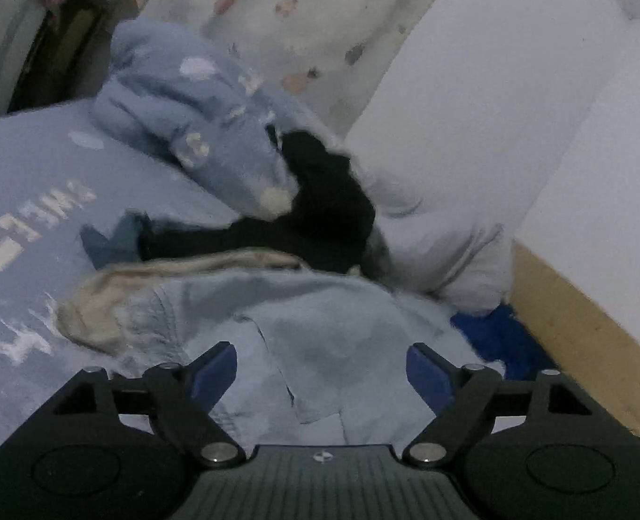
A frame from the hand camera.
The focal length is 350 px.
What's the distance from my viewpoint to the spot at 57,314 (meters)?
0.26 meters.

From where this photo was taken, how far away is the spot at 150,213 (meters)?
0.53 meters.

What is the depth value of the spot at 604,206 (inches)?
49 inches.

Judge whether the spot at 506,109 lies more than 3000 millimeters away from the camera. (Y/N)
N.

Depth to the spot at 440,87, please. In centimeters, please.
133 centimeters.

